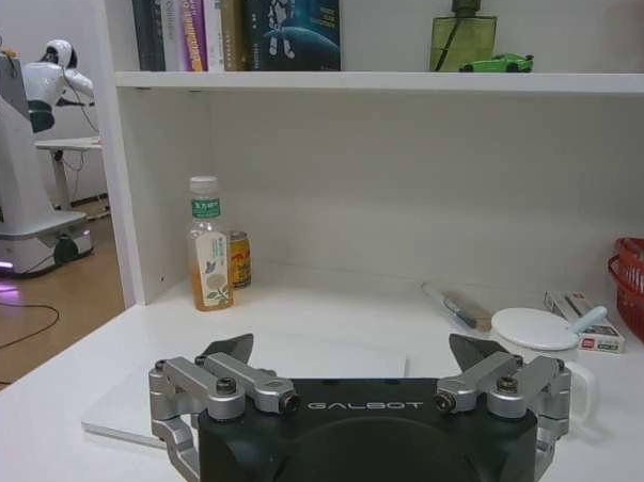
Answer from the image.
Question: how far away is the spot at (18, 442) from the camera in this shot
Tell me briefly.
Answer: From the viewpoint of this photo, the spot at (18, 442) is 397 millimetres away.

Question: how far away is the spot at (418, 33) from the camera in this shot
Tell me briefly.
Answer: From the viewpoint of this photo, the spot at (418, 33) is 657 millimetres away.

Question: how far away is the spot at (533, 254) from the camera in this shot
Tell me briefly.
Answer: From the viewpoint of this photo, the spot at (533, 254) is 708 millimetres away.

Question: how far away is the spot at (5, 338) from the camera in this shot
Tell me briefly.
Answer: From the viewpoint of this photo, the spot at (5, 338) is 1951 millimetres away.

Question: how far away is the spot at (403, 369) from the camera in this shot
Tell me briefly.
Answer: From the viewpoint of this photo, the spot at (403, 369) is 492 millimetres away.

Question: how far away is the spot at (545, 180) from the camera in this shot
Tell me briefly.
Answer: From the viewpoint of this photo, the spot at (545, 180) is 670 millimetres away.

